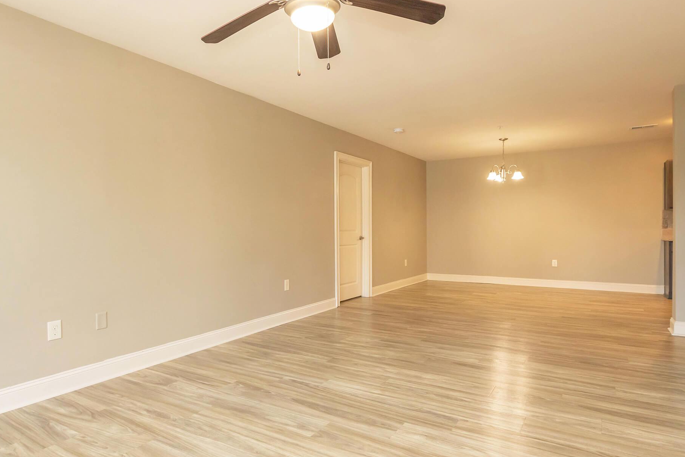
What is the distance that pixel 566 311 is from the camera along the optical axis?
5753 mm

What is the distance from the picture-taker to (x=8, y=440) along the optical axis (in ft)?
7.28

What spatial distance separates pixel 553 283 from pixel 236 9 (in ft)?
23.5

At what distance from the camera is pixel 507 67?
376cm

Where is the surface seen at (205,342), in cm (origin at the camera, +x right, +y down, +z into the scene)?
(-123, 102, 395)

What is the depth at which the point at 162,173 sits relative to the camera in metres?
3.58

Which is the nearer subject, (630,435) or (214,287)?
(630,435)

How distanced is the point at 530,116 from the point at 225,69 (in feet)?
12.0

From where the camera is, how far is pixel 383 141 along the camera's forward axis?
695cm

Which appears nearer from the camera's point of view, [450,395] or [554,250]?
[450,395]

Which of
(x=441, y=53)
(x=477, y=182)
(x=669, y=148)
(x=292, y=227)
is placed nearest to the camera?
(x=441, y=53)

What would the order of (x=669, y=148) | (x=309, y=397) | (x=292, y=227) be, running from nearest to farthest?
1. (x=309, y=397)
2. (x=292, y=227)
3. (x=669, y=148)

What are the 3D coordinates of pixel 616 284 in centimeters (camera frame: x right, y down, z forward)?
(439, 90, 750)

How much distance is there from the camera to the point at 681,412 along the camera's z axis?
2672mm

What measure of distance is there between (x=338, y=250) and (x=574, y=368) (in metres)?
3.18

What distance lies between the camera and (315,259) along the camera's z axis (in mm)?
5499

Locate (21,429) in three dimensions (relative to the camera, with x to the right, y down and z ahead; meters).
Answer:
(-1.74, 1.08, 2.35)

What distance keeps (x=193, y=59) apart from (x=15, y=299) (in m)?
2.13

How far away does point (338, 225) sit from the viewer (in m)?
5.98

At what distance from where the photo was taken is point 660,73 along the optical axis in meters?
4.02

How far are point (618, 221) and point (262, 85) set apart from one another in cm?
627

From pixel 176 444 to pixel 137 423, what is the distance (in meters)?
0.39

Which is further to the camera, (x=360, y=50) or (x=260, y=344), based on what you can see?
(x=260, y=344)
